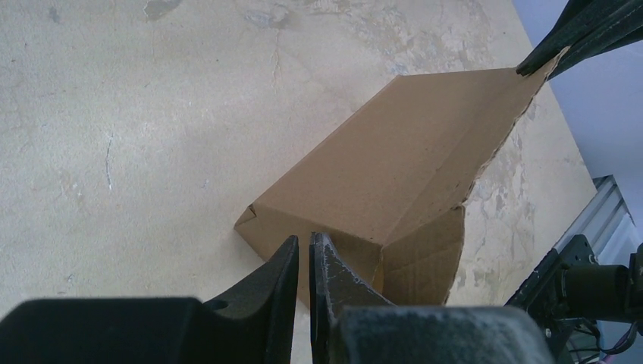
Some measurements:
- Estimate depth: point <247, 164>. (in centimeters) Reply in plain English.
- Point <247, 164> lies at roughly 24.3 centimetres from the camera.
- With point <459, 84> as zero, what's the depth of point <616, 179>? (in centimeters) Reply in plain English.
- The additional distance from the camera to point <616, 179>, beyond point <459, 84>, is 37.1 centimetres.
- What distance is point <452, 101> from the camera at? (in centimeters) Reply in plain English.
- The camera depth at point <452, 101> is 18.9 centimetres.
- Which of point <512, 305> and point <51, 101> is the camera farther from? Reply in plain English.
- From the camera's viewpoint, the farther of point <512, 305> and point <51, 101> is point <512, 305>.
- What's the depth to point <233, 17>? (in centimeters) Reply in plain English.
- The camera depth at point <233, 17> is 26.5 centimetres.
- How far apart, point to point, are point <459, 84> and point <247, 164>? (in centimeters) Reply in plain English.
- A string stretched from point <459, 84> to point <247, 164> would measure 15.5 centimetres.
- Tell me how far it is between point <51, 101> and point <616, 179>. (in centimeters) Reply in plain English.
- Measured point to point, point <51, 101> and point <616, 179> are 77.9 centimetres apart.
